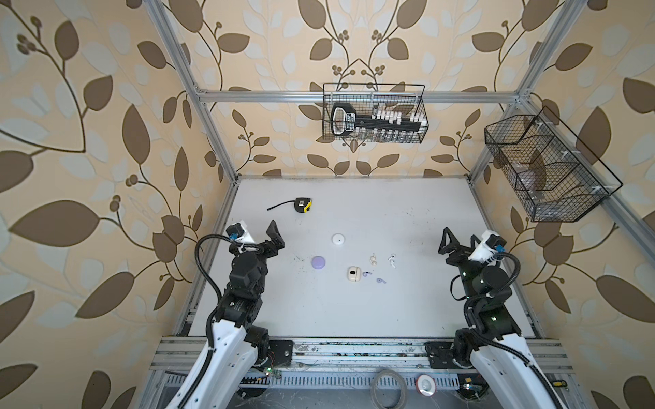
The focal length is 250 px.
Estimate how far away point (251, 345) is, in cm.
63.4
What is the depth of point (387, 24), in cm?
77.2
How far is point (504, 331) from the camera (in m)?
0.55
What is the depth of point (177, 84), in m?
0.88
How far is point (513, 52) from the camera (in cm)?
83.1
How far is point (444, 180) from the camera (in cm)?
123.2
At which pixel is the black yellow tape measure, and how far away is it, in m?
(301, 205), 1.077 m
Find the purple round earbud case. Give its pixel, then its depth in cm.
(318, 262), 94.0 cm
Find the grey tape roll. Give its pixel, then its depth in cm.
(377, 377), 72.7 cm
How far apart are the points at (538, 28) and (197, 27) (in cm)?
106.4
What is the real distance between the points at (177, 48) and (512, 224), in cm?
135.8
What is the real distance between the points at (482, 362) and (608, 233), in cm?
45.9
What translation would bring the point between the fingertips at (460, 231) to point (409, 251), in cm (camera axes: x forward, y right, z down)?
22.9, -8.4, 10.2
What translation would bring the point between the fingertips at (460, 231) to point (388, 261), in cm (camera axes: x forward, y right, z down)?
19.6, -17.3, 13.6
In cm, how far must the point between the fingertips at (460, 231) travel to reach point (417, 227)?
30.6
